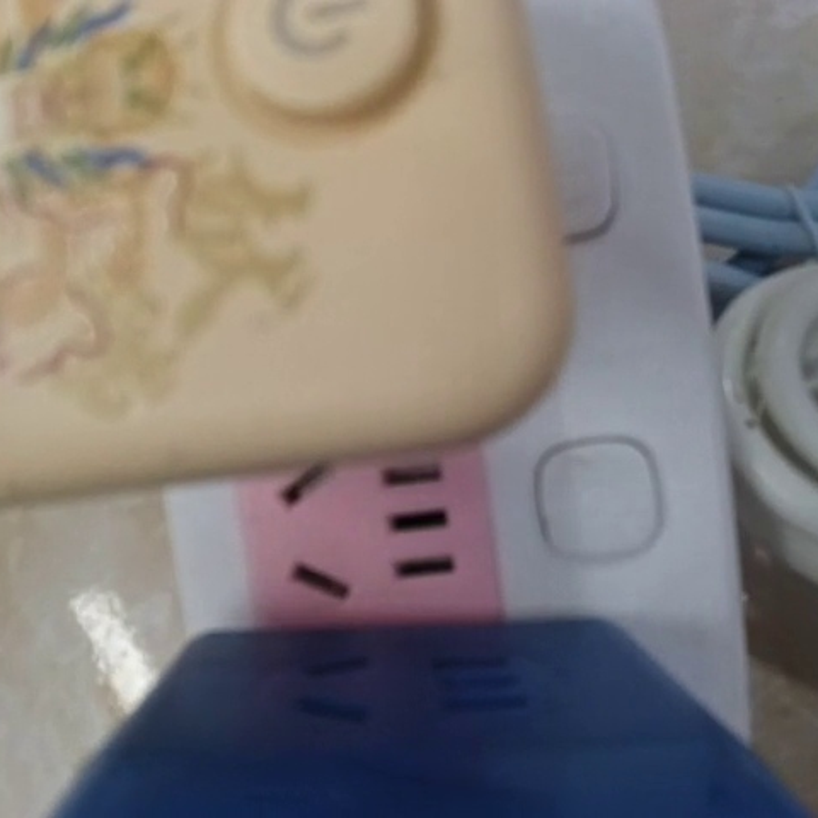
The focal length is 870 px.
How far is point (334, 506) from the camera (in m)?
0.11
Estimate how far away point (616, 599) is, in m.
0.11
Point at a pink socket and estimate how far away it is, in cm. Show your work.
Position in the image: (377, 537)
Edge pixels: (249, 562), (491, 532)
Size in pixels = √((491 - 249)² + (562 - 532)²) = 244 px
Real size ≈ 3.2 cm
Depth = focal length × real size / size in pixels = 870 × 3.2 / 244 = 11.4 cm
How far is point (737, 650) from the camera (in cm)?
10.8
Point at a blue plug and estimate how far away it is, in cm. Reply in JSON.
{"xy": [418, 716], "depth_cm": 7.8}
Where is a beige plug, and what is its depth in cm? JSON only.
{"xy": [196, 222], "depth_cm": 5.7}
